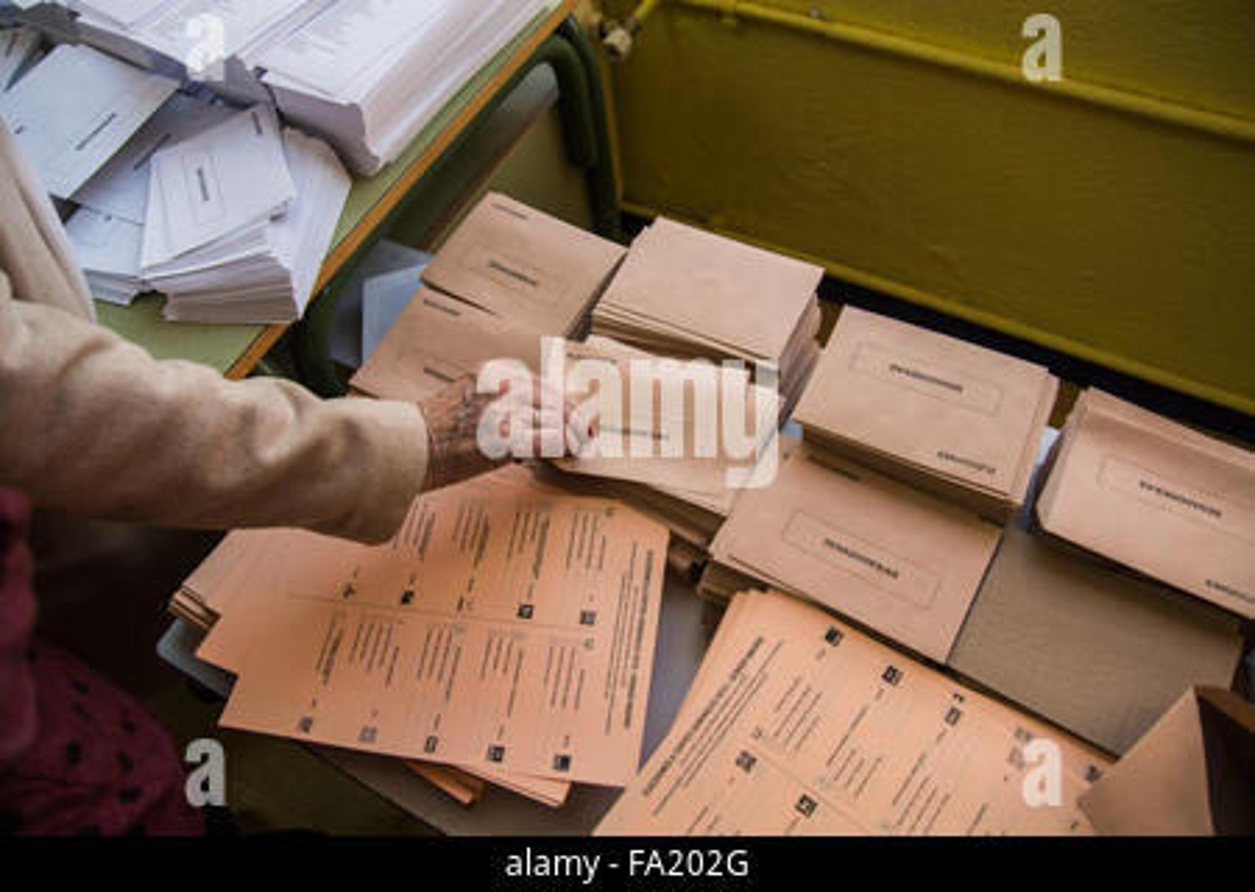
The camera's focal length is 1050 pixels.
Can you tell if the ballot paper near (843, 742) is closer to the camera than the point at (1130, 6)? yep
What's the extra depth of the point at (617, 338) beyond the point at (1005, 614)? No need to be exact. 13 cm
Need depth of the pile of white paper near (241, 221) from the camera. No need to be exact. 75 cm
